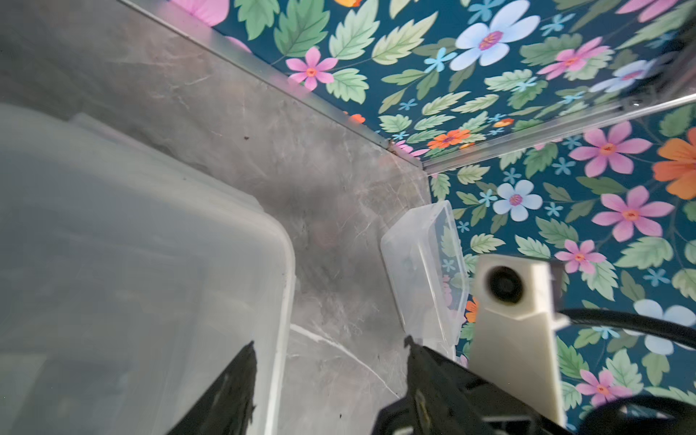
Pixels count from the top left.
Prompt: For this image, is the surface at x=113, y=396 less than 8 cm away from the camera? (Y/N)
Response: N.

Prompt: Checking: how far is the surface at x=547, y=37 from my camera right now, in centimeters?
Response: 28.7 cm.

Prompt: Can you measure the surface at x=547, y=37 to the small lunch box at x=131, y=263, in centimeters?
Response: 45.3 cm.

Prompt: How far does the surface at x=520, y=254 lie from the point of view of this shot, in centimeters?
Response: 56.2 cm.

